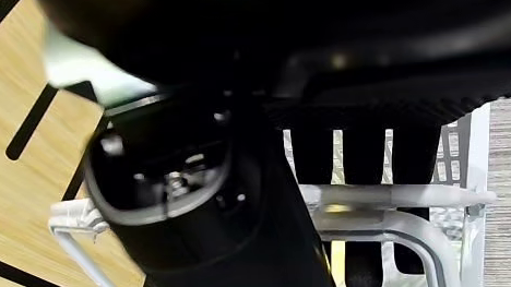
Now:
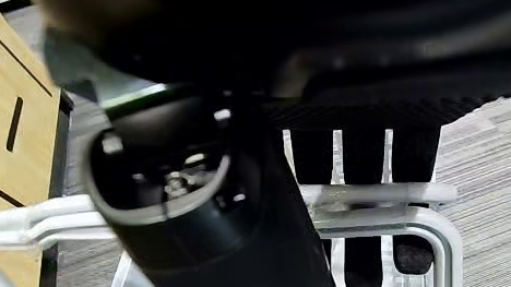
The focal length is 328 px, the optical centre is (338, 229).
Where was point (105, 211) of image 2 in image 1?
on the gripper
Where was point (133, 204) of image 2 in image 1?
on the gripper
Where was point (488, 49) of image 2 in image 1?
on the gripper
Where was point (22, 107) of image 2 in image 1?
hidden
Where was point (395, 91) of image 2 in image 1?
on the gripper
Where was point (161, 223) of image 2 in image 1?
on the gripper
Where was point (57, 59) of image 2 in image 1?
on the gripper
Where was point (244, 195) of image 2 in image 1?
on the gripper
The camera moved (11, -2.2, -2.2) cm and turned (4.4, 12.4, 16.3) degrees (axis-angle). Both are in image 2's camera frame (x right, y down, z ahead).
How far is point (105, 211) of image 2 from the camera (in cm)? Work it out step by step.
Same point in image 1: it moves with the camera, so can't triangulate
Depth ~ 5.0 cm
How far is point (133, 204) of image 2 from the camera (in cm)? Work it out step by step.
Same point in image 1: it moves with the camera, so can't triangulate
Depth ~ 5.3 cm
